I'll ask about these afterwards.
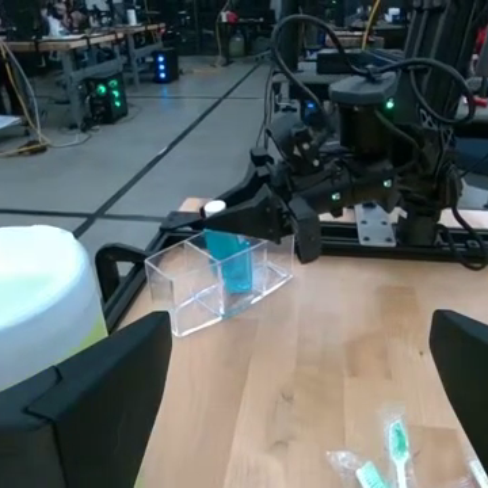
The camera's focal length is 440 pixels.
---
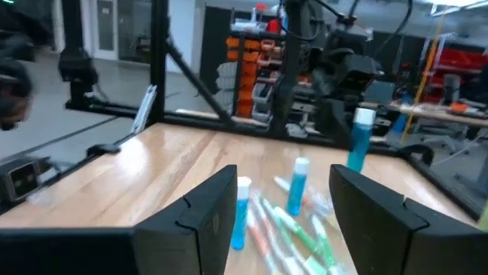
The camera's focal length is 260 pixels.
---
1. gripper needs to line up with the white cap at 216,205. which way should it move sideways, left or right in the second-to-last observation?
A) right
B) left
B) left
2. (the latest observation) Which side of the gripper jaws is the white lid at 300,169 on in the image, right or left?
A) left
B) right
B) right
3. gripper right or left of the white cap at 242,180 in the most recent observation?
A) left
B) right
B) right
